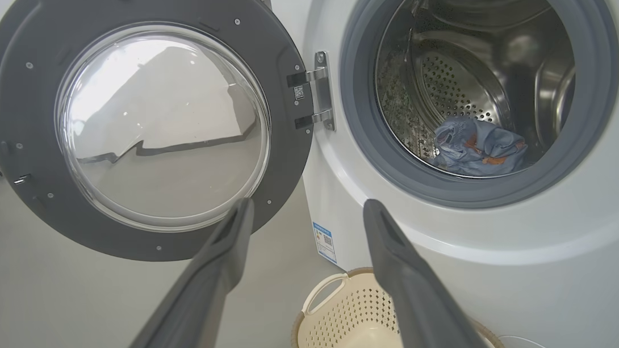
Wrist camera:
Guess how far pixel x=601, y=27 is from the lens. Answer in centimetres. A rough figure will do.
approx. 24 centimetres

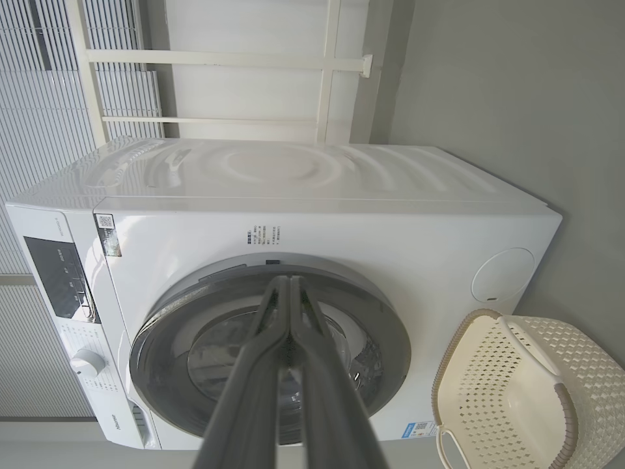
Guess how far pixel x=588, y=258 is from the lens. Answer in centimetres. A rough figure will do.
approx. 49 centimetres

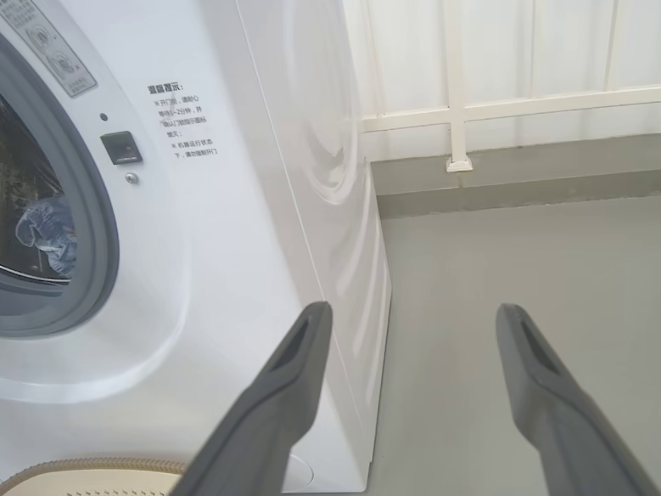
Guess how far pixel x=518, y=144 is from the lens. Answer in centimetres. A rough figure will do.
approx. 122 centimetres

